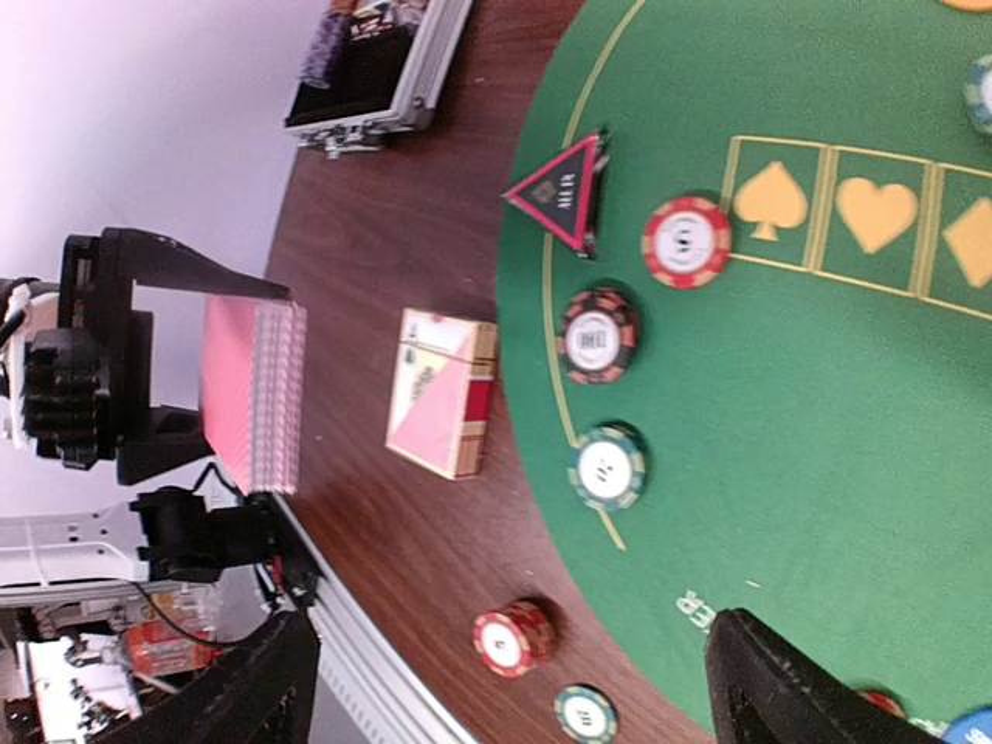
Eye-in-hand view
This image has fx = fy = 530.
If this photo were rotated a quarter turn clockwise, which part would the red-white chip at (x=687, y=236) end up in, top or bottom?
Bottom.
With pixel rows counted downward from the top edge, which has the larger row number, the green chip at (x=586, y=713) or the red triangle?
The green chip.
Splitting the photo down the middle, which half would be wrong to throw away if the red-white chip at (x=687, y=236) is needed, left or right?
Right.
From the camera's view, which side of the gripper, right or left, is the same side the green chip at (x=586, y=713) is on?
Right.
